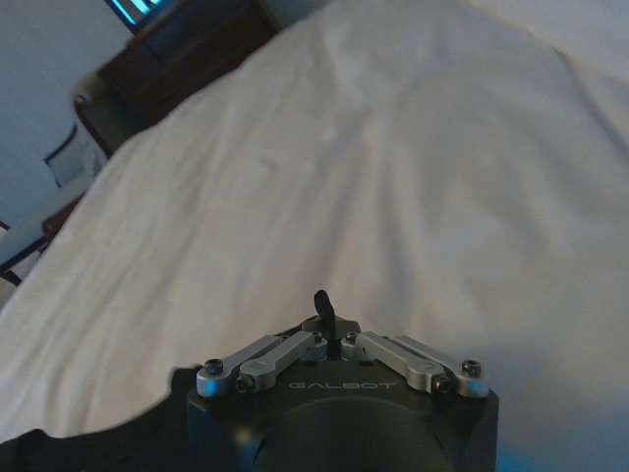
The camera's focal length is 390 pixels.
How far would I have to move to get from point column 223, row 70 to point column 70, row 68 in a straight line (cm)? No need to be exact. 136 cm
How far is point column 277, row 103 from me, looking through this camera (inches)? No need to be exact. 29 in
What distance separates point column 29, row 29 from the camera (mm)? 2811 mm
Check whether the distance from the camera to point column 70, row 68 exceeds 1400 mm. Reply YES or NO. YES
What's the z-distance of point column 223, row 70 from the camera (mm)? 2620 mm
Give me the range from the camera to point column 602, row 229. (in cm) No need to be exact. 24 cm
